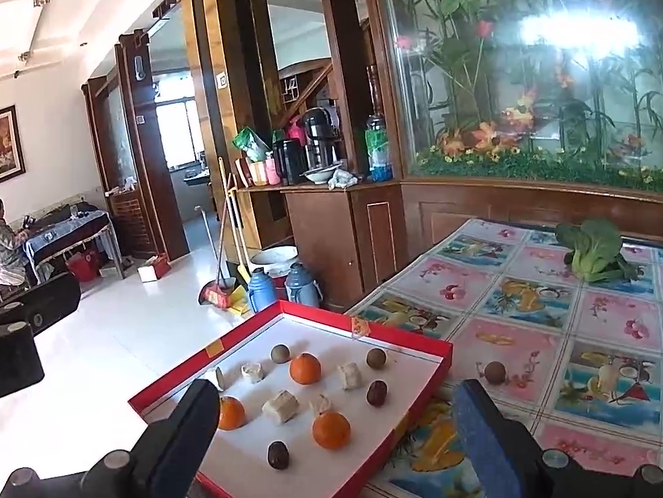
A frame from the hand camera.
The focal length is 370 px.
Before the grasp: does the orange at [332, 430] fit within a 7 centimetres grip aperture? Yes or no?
yes
